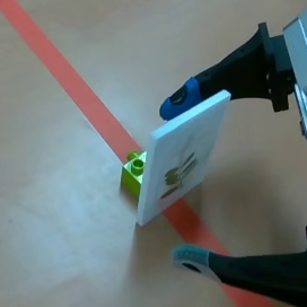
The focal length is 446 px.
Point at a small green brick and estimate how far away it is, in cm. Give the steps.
Location: (132, 172)
Opposite edges: (129, 191), (136, 152)
Size in pixels = √((136 − 129)² + (191 − 152)²) = 40 px
Actual size ≈ 2.8 cm
Distance from the camera = focal length × actual size ÷ size in pixels = 446 × 2.8 ÷ 40 = 31.2 cm
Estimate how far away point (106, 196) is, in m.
0.306
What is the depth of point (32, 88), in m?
0.355
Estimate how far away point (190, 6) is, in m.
0.427
